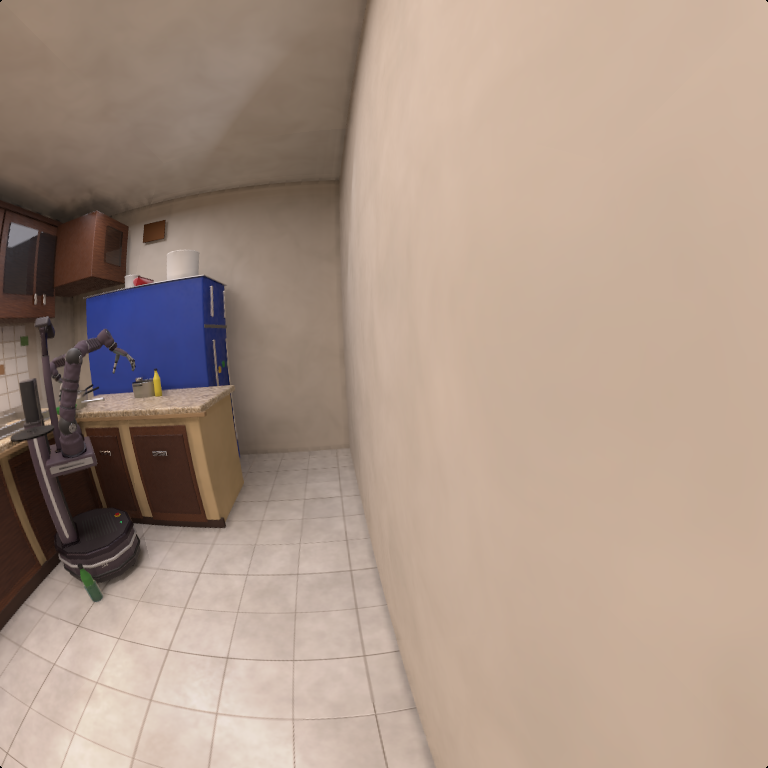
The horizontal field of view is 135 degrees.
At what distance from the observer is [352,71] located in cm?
137.4

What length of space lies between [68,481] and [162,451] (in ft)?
2.883

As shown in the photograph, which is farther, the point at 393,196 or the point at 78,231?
the point at 78,231

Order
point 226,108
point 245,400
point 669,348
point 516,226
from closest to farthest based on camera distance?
point 669,348, point 516,226, point 226,108, point 245,400

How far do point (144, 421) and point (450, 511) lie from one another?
212.2 centimetres

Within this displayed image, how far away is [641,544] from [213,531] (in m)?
2.414

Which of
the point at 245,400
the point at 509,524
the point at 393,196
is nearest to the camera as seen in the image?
the point at 509,524

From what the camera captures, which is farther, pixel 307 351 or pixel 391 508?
pixel 307 351

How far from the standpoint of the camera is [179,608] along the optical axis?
3.811 feet

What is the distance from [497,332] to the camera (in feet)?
1.019

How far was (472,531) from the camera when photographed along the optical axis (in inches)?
15.33

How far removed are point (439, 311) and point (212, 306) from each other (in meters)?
2.664

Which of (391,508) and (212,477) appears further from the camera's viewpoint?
(212,477)

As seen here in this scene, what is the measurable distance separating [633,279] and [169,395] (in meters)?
2.734

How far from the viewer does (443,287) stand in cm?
44.8

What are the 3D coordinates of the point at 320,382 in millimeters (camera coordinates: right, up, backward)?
(-673, 16, -3415)

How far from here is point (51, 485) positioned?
1049 mm

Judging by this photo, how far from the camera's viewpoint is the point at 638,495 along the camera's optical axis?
143 mm

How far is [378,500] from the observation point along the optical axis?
4.445 ft

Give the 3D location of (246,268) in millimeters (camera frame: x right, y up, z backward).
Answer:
(-1447, 1215, -3083)

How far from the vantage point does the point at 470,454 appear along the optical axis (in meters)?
0.394

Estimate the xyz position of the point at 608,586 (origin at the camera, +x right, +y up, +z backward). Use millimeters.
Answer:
(152, -137, -154)

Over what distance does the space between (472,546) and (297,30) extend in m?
2.245
